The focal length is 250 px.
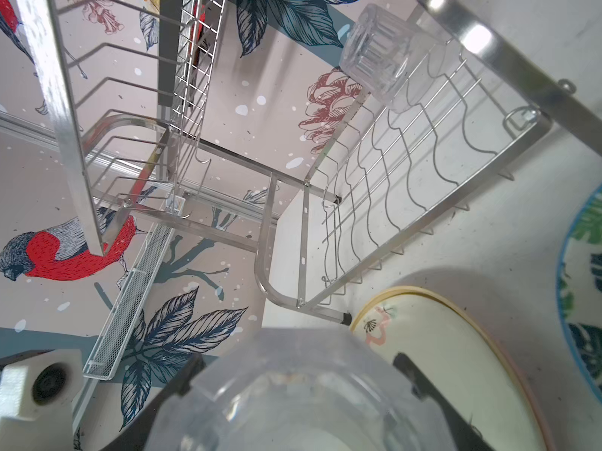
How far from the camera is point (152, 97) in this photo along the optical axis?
642mm

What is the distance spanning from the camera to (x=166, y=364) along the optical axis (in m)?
0.66

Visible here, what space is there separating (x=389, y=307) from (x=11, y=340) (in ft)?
2.64

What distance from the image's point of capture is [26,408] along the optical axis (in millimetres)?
149

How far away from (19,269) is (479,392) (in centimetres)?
91.6

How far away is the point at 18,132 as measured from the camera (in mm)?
720

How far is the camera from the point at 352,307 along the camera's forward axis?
37.6cm

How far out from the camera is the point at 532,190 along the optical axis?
0.675 ft

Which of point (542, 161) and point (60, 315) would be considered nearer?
point (542, 161)

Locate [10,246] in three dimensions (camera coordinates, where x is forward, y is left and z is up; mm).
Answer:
(624, 716, -48)

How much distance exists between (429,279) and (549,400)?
0.12 meters

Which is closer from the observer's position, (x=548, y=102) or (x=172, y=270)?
(x=548, y=102)

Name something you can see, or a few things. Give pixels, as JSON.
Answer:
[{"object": "clear tumbler", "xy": [378, 51]}, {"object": "chrome dish rack", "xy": [390, 176]}]

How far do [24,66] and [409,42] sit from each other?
0.87 meters

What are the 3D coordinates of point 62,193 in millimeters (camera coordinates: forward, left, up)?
(719, 679, 86)

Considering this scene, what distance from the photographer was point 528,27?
9.87 inches

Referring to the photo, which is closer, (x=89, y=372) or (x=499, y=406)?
(x=499, y=406)

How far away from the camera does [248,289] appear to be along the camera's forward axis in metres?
0.84
